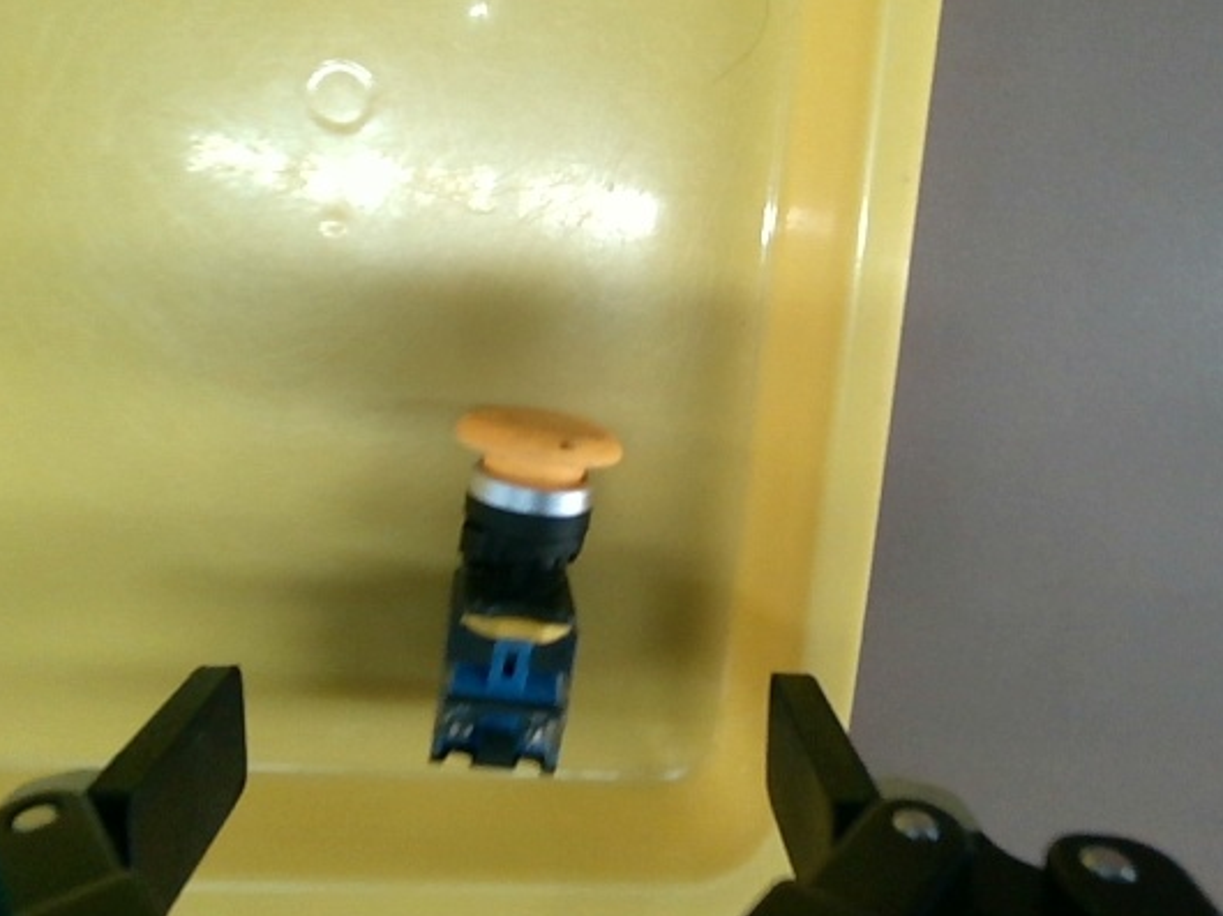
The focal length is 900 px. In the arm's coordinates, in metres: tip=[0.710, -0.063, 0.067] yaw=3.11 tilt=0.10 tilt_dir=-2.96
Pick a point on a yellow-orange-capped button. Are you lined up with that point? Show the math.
Yellow-orange-capped button: pixel (518, 589)
Going straight down, the gripper lands at: (508, 636)
Gap right in the picture ≈ 0.003 m
Gap up in the picture ≈ 0.008 m
Picture right, in the arm's axes = (cos(yaw), sin(yaw)) = (cos(3.11), sin(3.11)) = (-1.000, 0.032)
Picture up, in the arm's axes = (-sin(yaw), cos(yaw)) = (-0.032, -1.000)
Move = gap right · picture right + gap up · picture up = 0.003 · (-1.000, 0.032) + 0.008 · (-0.032, -1.000) = (-0.003, -0.008) m
Target = tip + move = (0.710, -0.063) + (-0.003, -0.008) = (0.707, -0.071) m
Length of the move = √((-0.003)² + (-0.008)²) = 0.009 m
Lined up (within 0.02 m)? 0.009 < 0.02, so yes
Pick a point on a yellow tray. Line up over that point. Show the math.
Yellow tray: pixel (107, 391)
Going straight down, the gripper lands at: (508, 636)
Gap right in the picture ≈ -0.094 m
Gap up in the picture ≈ 0.051 m
Picture right, in the arm's axes = (cos(yaw), sin(yaw)) = (cos(3.11), sin(3.11)) = (-1.000, 0.032)
Picture up, in the arm's axes = (-sin(yaw), cos(yaw)) = (-0.032, -1.000)
Move = gap right · picture right + gap up · picture up = -0.094 · (-1.000, 0.032) + 0.051 · (-0.032, -1.000) = (0.092, -0.054) m
Target = tip + move = (0.710, -0.063) + (0.092, -0.054) = (0.802, -0.117) m
Length of the move = √(0.092² + (-0.054)²) = 0.107 m
Lined up already (within 0.02 m)? 0.107 ≥ 0.02, so no
